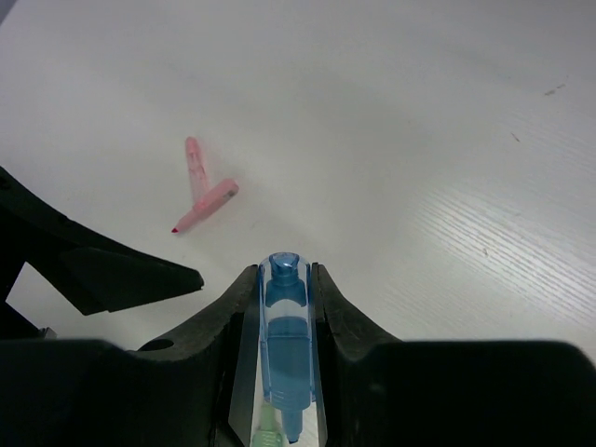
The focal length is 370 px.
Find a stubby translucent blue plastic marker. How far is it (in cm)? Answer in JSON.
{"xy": [284, 274], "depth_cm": 14.2}
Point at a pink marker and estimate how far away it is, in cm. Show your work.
Position in the image: (218, 196)
Endpoints: (174, 232), (235, 182)
Size in the image = sqrt((235 - 174)**2 + (232 - 182)**2) = 79 px
True size ~ 8.3 cm
Distance from the camera = focal length * true size / size in the image = 370 * 8.3 / 79 = 38.9 cm
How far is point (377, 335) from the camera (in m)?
0.079
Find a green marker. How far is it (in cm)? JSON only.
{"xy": [267, 432], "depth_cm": 32.2}
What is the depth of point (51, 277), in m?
0.201
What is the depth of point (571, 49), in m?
0.320
